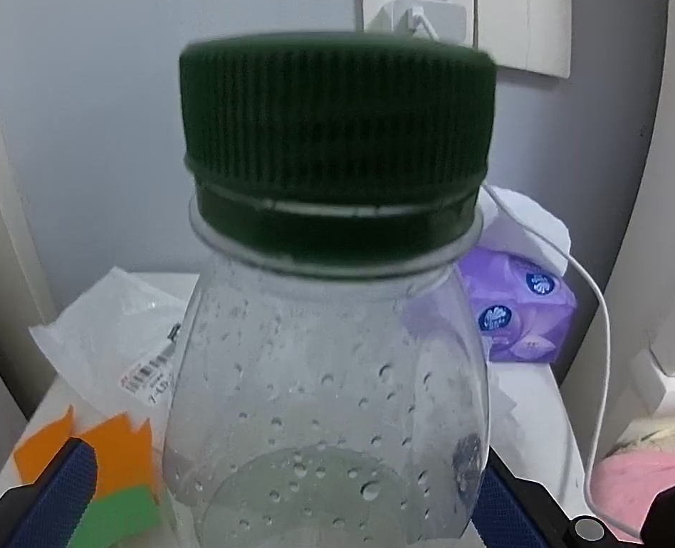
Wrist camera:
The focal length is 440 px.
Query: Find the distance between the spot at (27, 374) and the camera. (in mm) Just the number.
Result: 415
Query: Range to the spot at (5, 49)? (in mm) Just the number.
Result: 290
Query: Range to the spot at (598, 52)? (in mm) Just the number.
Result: 306
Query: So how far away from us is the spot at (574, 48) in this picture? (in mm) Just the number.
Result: 307
